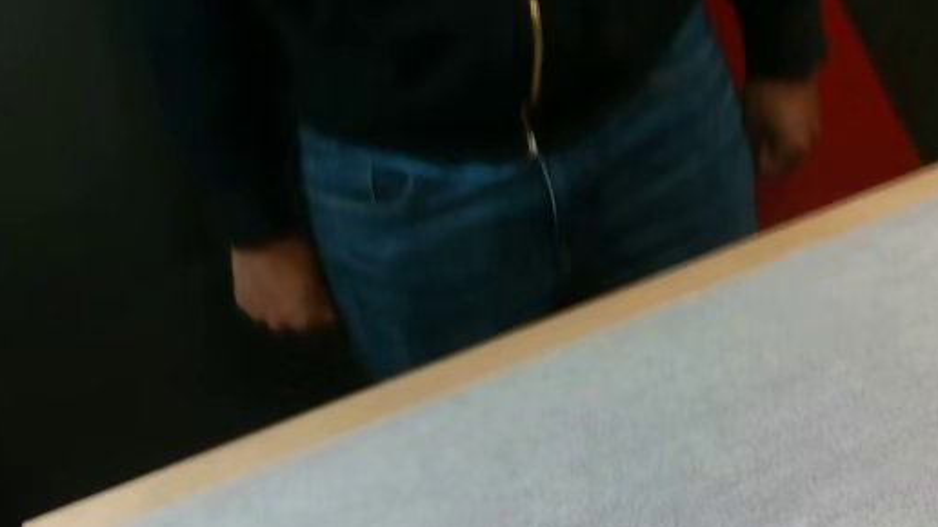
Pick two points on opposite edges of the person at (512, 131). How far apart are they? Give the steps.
Actual size ≈ 55.9 cm
Endpoints: (173, 131), (817, 131)
Size in the image = 817 - 173 = 644 px
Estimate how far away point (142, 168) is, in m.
1.216
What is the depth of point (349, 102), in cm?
82.8
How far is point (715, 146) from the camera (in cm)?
92.9
